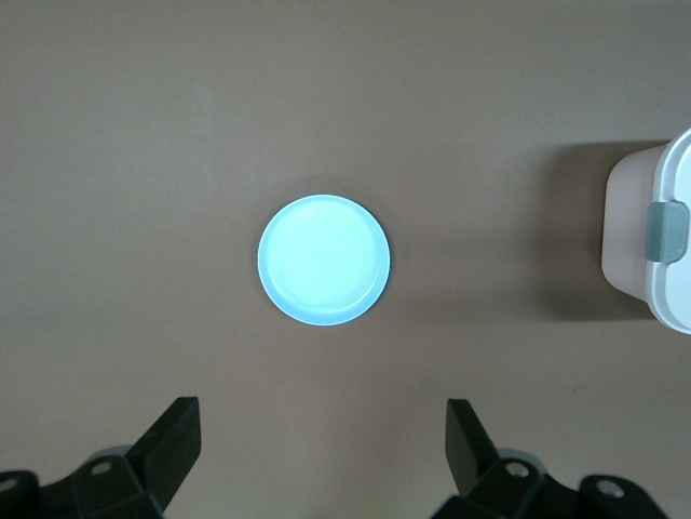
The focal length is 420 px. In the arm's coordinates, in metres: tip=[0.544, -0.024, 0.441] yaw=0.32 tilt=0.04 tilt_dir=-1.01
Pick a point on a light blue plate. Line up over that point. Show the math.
Light blue plate: at (325, 258)
Spot straight below the gripper: (339, 269)
Offset right in the image ≈ -0.020 m
Offset up in the image ≈ 0.016 m
Image right, in the arm's axes = (cos(yaw), sin(yaw)) = (cos(0.32), sin(0.32)) = (0.949, 0.315)
Image up, in the arm's axes = (-sin(yaw), cos(yaw)) = (-0.315, 0.949)
Move = offset right · image right + offset up · image up = -0.020 · (0.949, 0.315) + 0.016 · (-0.315, 0.949) = (-0.024, 0.009) m
New position = tip + move = (0.544, -0.024) + (-0.024, 0.009) = (0.520, -0.015) m
Length of the move = √((-0.024)² + 0.009²) = 0.026 m
Already lined up (within 0.02 m)? 0.026 ≥ 0.02, so no
